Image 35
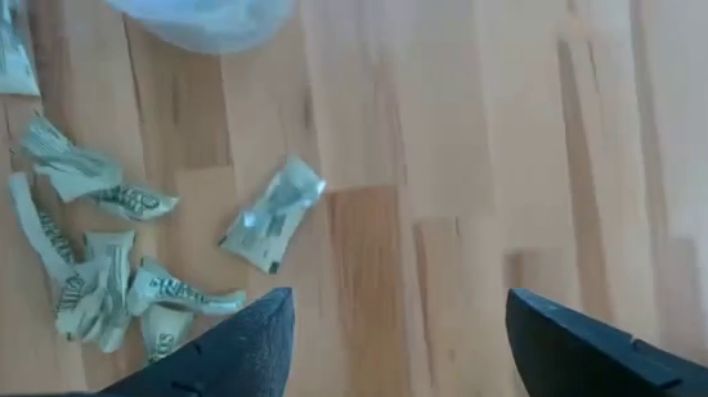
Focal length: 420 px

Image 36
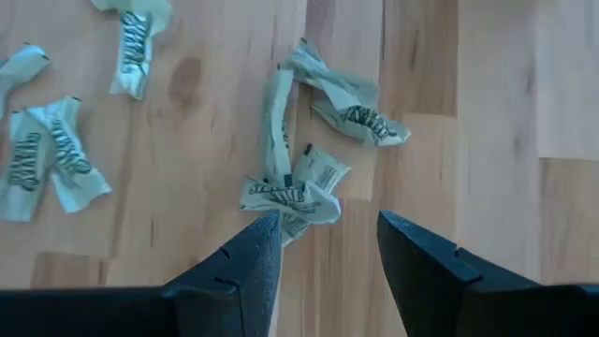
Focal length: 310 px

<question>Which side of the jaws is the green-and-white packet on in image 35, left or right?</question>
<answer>left</answer>
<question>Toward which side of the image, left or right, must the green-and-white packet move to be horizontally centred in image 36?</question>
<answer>right</answer>
